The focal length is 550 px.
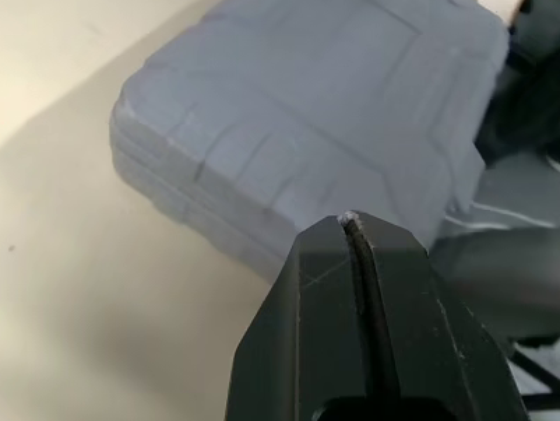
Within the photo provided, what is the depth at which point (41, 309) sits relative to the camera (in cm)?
17.4

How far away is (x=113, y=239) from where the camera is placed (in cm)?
19.7

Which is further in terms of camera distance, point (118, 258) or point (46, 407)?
point (118, 258)

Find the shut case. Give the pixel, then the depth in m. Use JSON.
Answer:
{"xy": [316, 123], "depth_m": 0.203}

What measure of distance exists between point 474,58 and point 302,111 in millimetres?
112

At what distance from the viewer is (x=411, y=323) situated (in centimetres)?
6.3

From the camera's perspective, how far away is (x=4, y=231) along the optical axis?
7.20 inches

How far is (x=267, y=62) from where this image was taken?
21.1 centimetres

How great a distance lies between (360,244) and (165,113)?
4.84 inches

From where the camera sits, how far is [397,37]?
25.1 centimetres

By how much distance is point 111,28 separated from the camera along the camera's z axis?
9.30 inches

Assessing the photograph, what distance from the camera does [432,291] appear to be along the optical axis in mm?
68

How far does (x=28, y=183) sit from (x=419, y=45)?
179 mm

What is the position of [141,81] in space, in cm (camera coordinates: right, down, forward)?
(-4.7, -4.4, 18.7)

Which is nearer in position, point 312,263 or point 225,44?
point 312,263

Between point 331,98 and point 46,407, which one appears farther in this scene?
point 331,98

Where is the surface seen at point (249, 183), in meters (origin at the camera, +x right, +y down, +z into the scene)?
(-0.010, -0.009, 0.183)

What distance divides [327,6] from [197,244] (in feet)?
0.404
